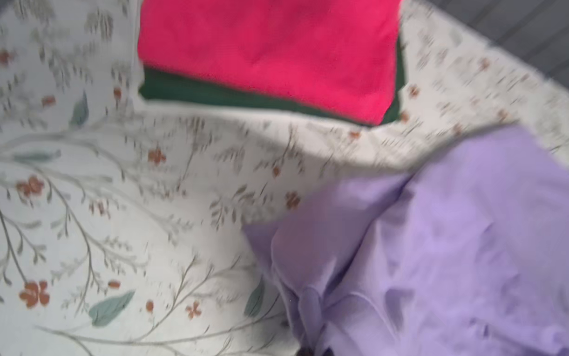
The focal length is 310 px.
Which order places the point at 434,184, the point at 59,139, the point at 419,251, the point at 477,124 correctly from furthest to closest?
the point at 477,124
the point at 434,184
the point at 419,251
the point at 59,139

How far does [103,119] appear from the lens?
0.29 metres

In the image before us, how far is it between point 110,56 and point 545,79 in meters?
0.59

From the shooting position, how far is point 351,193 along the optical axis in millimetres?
290

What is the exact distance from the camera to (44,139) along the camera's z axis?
271 millimetres

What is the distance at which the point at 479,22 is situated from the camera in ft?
1.52

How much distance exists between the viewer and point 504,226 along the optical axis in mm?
352

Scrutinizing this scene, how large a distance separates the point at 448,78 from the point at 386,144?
5.82 inches

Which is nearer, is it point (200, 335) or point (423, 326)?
point (200, 335)

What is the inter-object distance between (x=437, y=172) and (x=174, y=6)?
0.29 metres

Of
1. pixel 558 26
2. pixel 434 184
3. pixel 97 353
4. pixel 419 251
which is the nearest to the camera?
pixel 97 353

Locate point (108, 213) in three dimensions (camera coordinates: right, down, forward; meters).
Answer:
(-0.141, 0.027, 0.267)

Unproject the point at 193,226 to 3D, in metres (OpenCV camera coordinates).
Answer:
(-0.077, 0.040, 0.280)

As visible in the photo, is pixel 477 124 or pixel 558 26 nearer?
pixel 477 124

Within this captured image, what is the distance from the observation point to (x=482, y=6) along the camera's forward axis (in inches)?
17.41

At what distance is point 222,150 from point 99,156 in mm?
100

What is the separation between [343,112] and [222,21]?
4.97 inches

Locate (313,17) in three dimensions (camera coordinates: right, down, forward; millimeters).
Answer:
(27, -134, 284)

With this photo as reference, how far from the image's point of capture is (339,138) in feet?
1.12

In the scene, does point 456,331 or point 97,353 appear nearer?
point 97,353

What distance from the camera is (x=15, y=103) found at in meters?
0.27

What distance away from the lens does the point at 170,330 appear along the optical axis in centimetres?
25.4

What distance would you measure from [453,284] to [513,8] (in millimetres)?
385
